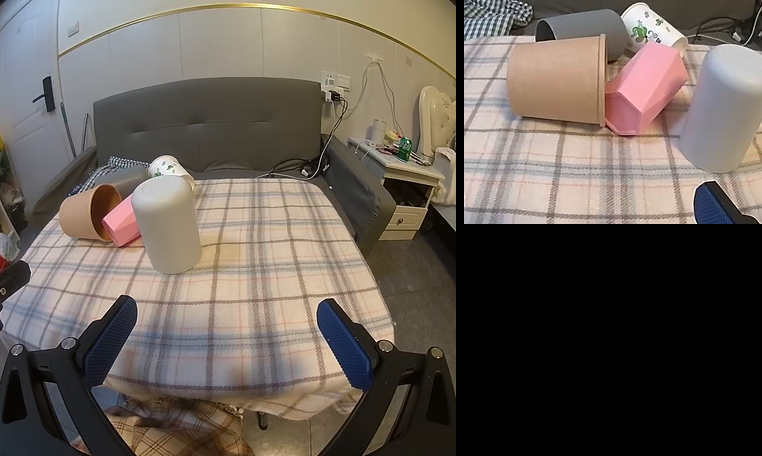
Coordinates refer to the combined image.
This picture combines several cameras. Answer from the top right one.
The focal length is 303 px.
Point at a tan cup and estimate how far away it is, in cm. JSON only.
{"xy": [557, 85], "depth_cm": 26.1}
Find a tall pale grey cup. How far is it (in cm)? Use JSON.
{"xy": [729, 109], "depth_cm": 21.7}
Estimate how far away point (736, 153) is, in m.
0.24
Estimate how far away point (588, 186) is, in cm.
24.4
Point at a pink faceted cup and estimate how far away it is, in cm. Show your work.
Location: (645, 87)
Opposite edges: (621, 69), (664, 107)
Apparent size = √((664 - 621)² + (107 - 69)²) = 57 px
Actual size ≈ 5.6 cm
Distance from the camera = focal length · actual size / apparent size = 303 · 5.6 / 57 = 29.8 cm
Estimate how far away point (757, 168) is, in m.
0.26
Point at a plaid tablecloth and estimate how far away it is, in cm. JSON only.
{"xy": [589, 205], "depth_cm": 22.9}
